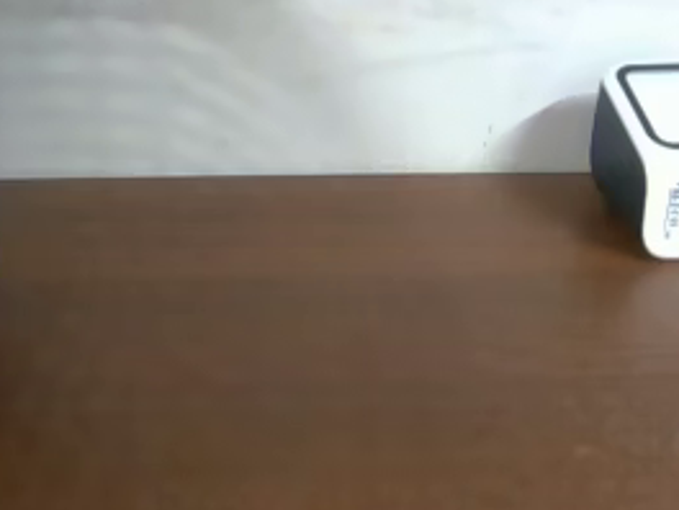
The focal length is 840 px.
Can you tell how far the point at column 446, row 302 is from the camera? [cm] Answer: roughly 47.0 cm
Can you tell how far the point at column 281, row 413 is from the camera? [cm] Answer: roughly 38.4 cm
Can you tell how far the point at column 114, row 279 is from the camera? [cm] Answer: roughly 49.6 cm
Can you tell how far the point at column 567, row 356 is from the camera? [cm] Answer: roughly 42.3 cm
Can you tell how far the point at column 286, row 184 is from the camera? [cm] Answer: roughly 62.2 cm
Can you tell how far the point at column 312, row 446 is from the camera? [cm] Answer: roughly 36.4 cm
